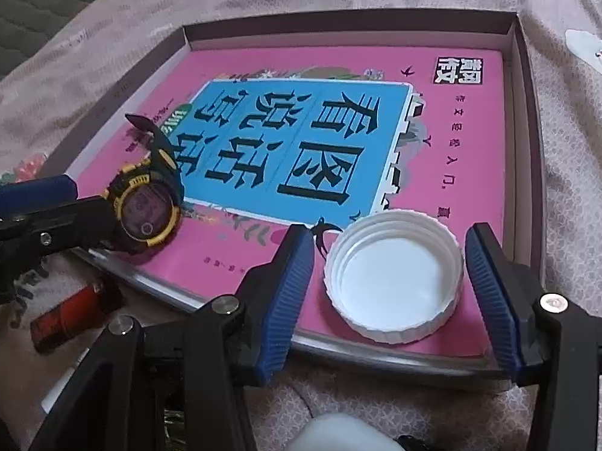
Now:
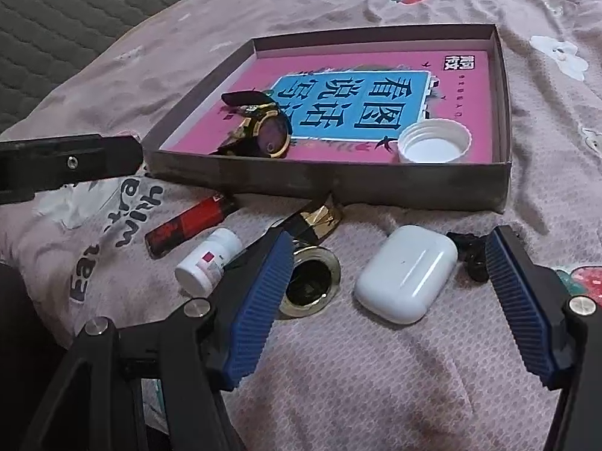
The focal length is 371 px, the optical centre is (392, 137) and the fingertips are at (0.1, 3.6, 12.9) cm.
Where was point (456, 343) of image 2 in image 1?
out of view
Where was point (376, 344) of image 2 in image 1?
out of view
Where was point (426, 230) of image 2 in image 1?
[365, 428]
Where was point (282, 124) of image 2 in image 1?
[163, 194]
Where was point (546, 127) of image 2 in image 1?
[595, 219]
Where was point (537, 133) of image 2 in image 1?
[581, 239]
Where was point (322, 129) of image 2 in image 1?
[231, 191]
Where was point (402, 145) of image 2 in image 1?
[337, 261]
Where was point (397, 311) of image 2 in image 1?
out of view
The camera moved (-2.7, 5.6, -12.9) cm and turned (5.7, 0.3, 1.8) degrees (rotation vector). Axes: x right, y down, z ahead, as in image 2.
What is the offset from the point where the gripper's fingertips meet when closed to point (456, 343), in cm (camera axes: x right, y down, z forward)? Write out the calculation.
Same point in image 1: out of view, so can't triangulate
Depth by eye ≈ 16.5 cm
Right of the camera ≈ 3.2 cm
Down from the camera ≈ 10.5 cm
From the fingertips = (right, down, depth) − fingertips = (3.2, 10.5, 16.5) − (0.1, 3.6, 12.9) = (3.1, 6.9, 3.6) cm
Between the fingers? no
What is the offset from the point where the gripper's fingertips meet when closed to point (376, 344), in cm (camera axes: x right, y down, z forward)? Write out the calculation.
Same point in image 1: out of view, so can't triangulate
Depth by eye ≈ 17.1 cm
Right of the camera ≈ -0.8 cm
Down from the camera ≈ 10.8 cm
From the fingertips = (right, down, depth) − fingertips = (-0.8, 10.8, 17.1) − (0.1, 3.6, 12.9) = (-0.9, 7.2, 4.2) cm
Between the fingers? no
